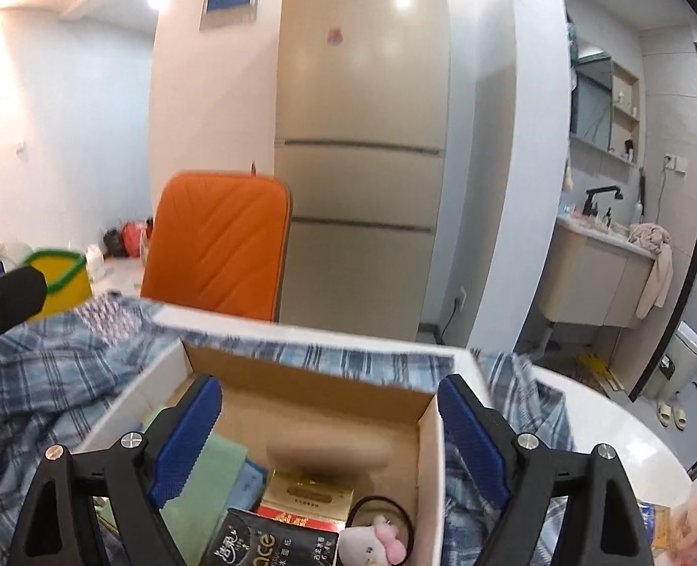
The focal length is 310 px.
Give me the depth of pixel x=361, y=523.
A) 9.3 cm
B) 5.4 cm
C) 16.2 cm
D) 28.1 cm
C) 16.2 cm
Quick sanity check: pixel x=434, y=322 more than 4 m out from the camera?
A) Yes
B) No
B) No
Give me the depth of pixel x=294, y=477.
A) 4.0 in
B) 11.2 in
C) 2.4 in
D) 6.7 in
D) 6.7 in
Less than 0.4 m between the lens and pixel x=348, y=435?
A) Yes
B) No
A) Yes
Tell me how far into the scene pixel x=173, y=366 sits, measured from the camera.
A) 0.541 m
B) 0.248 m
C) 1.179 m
B) 0.248 m
